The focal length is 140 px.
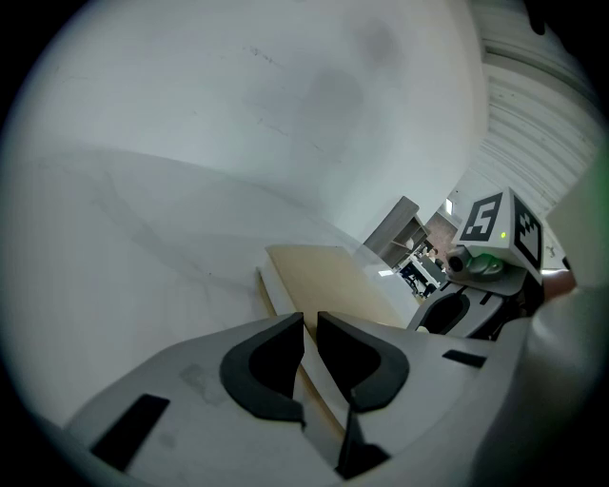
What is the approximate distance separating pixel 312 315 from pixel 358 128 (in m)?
0.553

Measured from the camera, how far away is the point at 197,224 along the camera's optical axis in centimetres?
17.4

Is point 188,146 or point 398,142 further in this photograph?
point 398,142

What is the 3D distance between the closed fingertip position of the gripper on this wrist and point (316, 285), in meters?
0.036

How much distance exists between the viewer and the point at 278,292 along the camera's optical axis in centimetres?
13.5

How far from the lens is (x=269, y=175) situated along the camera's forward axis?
0.401 metres

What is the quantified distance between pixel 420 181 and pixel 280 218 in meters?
0.966

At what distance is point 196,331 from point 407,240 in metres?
1.329

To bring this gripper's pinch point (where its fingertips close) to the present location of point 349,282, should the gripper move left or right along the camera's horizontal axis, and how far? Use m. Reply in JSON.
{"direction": "right", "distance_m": 0.046}

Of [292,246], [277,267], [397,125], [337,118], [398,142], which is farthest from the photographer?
[398,142]

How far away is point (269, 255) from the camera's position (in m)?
0.144

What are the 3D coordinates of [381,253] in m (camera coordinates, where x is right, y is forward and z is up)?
(0.495, 0.899, -0.068)

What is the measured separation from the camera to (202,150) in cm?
27.4

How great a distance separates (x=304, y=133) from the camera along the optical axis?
354 millimetres

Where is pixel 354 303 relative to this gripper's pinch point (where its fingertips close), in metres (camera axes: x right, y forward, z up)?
(0.046, 0.042, -0.016)

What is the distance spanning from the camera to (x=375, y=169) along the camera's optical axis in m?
0.551

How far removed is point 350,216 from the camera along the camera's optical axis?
697mm

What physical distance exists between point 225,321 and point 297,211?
325mm

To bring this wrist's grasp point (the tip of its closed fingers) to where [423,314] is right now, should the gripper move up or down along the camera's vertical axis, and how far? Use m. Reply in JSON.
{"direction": "down", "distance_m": 0.025}

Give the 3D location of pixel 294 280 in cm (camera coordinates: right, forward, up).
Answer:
(-1.2, 13.7, -3.6)

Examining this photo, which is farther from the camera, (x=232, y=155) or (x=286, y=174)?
(x=286, y=174)

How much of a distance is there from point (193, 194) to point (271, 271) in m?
0.214

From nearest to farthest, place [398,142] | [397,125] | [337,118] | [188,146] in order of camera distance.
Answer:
[188,146] < [337,118] < [397,125] < [398,142]

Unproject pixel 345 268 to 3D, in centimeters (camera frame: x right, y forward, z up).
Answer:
(5.4, 19.4, -3.5)

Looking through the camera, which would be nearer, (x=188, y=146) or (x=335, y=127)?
(x=188, y=146)

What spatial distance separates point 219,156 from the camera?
0.303 metres

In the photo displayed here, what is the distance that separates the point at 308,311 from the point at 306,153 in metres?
0.438
